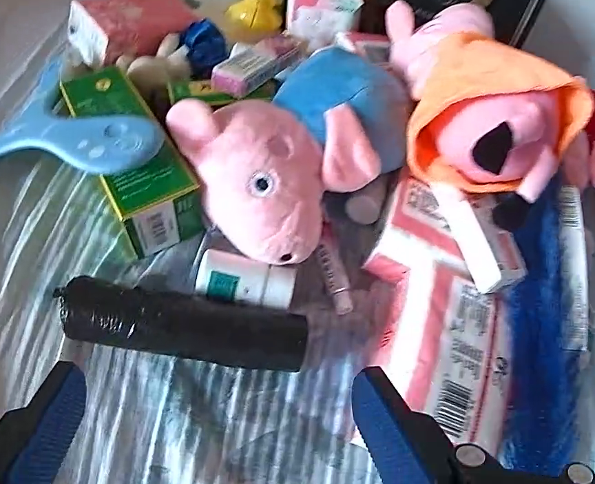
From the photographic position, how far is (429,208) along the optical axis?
0.29m

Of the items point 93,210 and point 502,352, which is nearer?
point 502,352

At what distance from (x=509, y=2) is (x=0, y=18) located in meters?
0.63

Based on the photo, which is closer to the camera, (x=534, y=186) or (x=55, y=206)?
(x=534, y=186)

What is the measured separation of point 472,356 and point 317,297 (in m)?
0.11

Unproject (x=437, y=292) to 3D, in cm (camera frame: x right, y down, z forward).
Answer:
(8.8, 3.0, 25.4)

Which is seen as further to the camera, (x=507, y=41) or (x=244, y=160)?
(x=507, y=41)

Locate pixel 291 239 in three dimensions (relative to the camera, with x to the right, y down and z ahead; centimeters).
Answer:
(-0.3, -0.1, 25.1)

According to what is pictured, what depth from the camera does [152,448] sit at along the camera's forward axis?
0.703 ft

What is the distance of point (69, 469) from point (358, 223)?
26.7 cm

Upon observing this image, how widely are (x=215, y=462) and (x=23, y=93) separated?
37.8 cm

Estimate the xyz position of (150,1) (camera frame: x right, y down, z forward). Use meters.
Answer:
(-0.136, -0.245, 0.358)

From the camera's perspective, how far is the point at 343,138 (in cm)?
26.3

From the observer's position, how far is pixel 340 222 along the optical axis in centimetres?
32.7

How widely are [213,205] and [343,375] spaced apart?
0.449 feet

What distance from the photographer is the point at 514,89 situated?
8.40 inches

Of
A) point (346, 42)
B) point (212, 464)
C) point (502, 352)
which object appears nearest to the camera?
point (212, 464)

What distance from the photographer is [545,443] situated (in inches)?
8.49

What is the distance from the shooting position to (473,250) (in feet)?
0.87

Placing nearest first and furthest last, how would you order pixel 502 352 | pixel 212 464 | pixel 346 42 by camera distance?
pixel 212 464
pixel 502 352
pixel 346 42

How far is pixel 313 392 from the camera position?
0.837 feet

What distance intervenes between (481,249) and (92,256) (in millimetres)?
262

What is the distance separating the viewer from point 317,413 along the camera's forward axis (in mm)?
249
